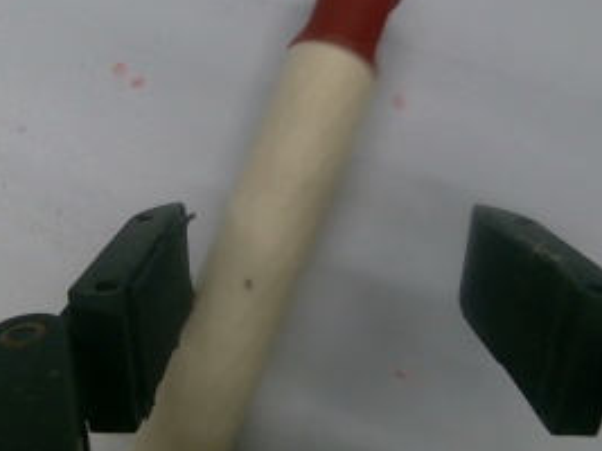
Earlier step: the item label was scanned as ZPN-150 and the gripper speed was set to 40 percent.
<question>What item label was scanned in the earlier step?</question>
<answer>The scanned item label was ZPN-150.</answer>
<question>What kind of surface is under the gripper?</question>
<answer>It is a plain, light grey or whitish surface with a few small reddish marks on it.</answer>
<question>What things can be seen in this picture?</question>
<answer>There are two dark gripper fingers and a pale, wood-coloured rod with a red end on a light surface.</answer>
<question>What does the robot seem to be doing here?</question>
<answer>The gripper seems to be lining up to grasp a pale rod with a red end.</answer>
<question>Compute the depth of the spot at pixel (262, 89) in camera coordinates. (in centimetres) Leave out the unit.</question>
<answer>13.6</answer>
